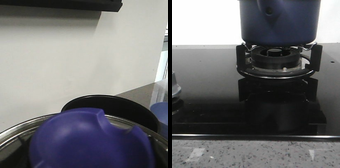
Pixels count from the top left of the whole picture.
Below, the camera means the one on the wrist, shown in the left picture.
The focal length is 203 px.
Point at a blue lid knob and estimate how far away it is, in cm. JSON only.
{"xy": [90, 155], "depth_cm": 10.5}
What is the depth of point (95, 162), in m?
0.101
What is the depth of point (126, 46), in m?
0.702
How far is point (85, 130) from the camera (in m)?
0.116
